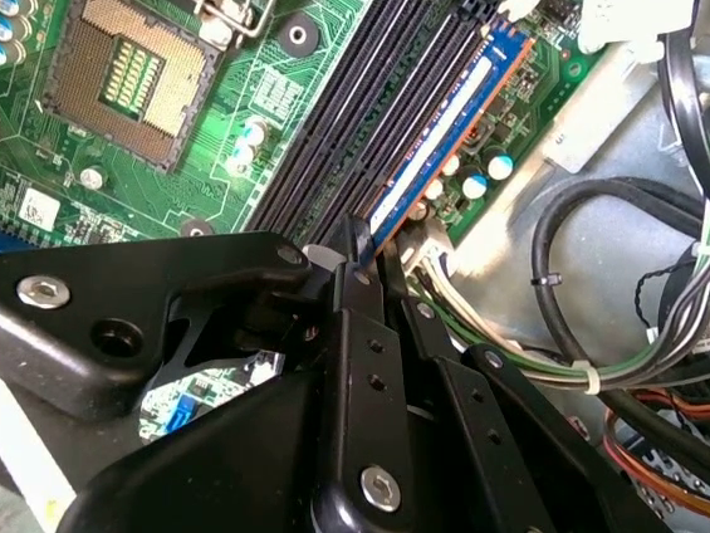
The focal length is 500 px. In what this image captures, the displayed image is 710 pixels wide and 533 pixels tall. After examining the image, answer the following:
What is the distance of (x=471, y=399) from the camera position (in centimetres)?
9.1

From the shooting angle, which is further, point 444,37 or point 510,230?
point 510,230

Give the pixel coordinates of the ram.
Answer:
[450,127]

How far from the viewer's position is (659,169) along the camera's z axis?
17.8 cm

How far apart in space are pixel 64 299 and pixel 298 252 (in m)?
0.056

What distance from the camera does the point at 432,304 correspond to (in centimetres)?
15.3

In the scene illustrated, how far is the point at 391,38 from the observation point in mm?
142

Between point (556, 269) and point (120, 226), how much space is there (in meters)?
0.164

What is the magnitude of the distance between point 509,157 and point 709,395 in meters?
0.108

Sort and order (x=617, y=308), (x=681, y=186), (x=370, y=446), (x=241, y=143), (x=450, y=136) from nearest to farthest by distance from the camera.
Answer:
(x=370, y=446) < (x=450, y=136) < (x=241, y=143) < (x=681, y=186) < (x=617, y=308)

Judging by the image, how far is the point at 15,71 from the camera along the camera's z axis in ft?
0.479

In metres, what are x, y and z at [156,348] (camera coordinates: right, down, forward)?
(-0.029, 0.012, 0.071)

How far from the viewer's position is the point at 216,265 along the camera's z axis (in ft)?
0.307

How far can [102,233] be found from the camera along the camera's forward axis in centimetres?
17.3

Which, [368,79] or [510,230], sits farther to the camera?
[510,230]

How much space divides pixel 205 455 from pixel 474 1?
124 mm

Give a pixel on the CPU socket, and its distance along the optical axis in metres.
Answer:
(131, 76), 0.147 metres

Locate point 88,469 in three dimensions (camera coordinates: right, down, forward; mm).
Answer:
(-33, 25, 60)

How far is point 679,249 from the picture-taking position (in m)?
0.188
